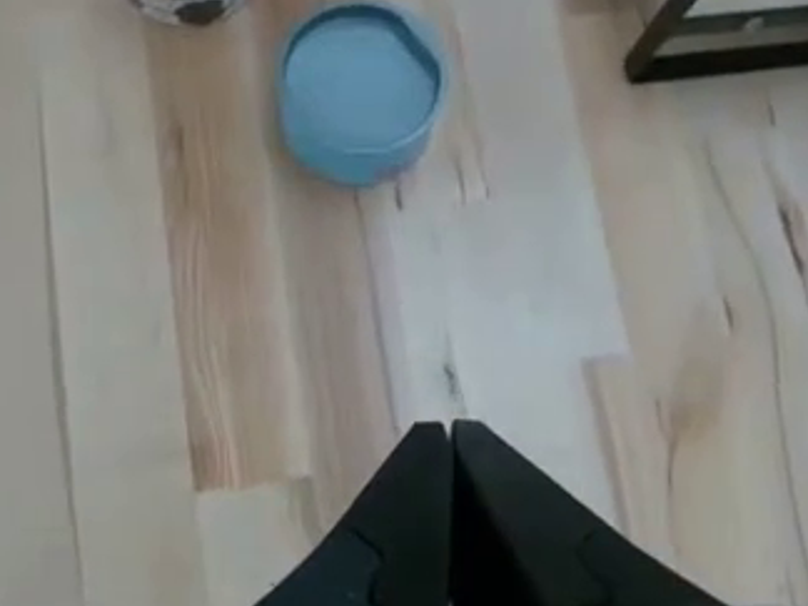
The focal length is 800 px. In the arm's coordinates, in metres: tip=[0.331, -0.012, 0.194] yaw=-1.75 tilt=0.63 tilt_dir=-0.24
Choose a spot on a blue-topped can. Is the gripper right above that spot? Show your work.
Blue-topped can: pixel (360, 93)
Going straight down, the gripper lands at: (365, 513)
Error right in the image ≈ -0.005 m
Error up in the image ≈ 0.157 m
Image right, in the arm's axes = (cos(yaw), sin(yaw)) = (cos(-1.75), sin(-1.75)) = (-0.178, -0.984)
Image up, in the arm's axes = (-sin(yaw), cos(yaw)) = (0.984, -0.178)
Move = error right × image right + error up × image up = -0.005 × (-0.178, -0.984) + 0.157 × (0.984, -0.178) = (0.155, -0.023) m
New position = tip + move = (0.331, -0.012) + (0.155, -0.023) = (0.486, -0.035) m
Length of the move = √(0.155² + (-0.023)²) = 0.157 m
Lined up (within 0.02 m)? 0.157 ≥ 0.02, so no
